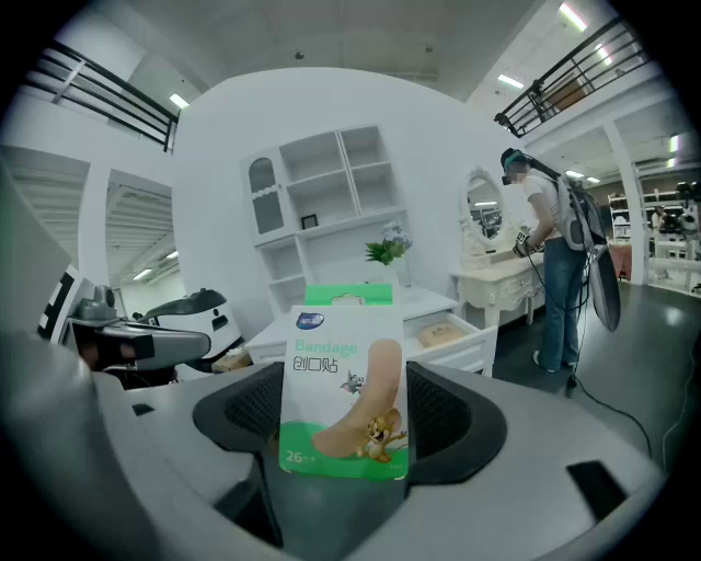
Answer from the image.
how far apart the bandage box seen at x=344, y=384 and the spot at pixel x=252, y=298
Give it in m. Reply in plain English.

A straight line from the bandage box seen at x=344, y=384 to the spot at pixel x=252, y=298 would be 1.47 meters long.

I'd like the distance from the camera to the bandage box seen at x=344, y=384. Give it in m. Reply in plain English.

The range from the camera to the bandage box seen at x=344, y=384 is 0.07 meters.

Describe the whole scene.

A gripper in the foreground holds a white and green box with cartoon characters on it, in a large indoor space with high ceilings. Behind it are white shelves, an open drawer and a vase of flowers against a white wall. On the right, a person wearing headgear and a backpack-like device stands by a white dressing table with a mirror.

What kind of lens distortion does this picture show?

Wide-angle fisheye distortion

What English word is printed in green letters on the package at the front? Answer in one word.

Bandage

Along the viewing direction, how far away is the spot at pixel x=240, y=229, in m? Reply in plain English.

The spot at pixel x=240, y=229 lies at roughly 1.21 meters from the camera.

